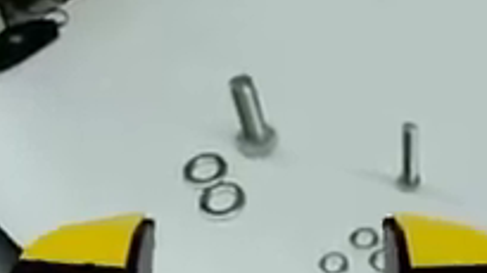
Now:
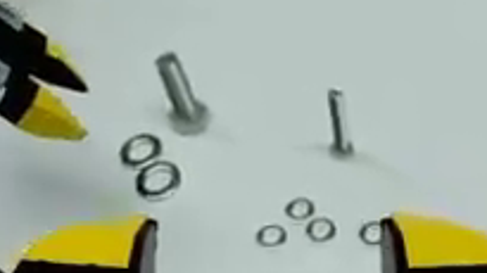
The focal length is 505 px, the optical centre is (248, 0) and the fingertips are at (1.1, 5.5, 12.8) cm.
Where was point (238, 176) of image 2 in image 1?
[303, 202]
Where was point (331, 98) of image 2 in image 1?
[405, 130]
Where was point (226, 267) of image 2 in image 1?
out of view
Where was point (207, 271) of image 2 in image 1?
out of view
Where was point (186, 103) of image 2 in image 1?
[256, 125]
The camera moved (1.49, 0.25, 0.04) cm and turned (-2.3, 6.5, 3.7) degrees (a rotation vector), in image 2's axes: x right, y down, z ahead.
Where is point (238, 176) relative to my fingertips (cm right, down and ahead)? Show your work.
In image 1: (303, 202)
Lens distortion: too large to triangulate
Depth ≈ 34.5 cm
Right of the camera ≈ -0.7 cm
Down from the camera ≈ 12.6 cm
Offset = (right, down, depth) - fingertips = (-0.7, 12.6, 34.5) - (1.1, 5.5, 12.8) = (-1.8, 7.1, 21.7) cm
If I closed now, would that point be between the fingertips? no
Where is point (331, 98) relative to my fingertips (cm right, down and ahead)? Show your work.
In image 1: (405, 130)
Lens distortion: too large to triangulate
Depth ≈ 31.4 cm
Right of the camera ≈ 5.3 cm
Down from the camera ≈ 6.2 cm
Offset = (right, down, depth) - fingertips = (5.3, 6.2, 31.4) - (1.1, 5.5, 12.8) = (4.2, 0.7, 18.6) cm
If I closed now, would that point be between the fingertips? no
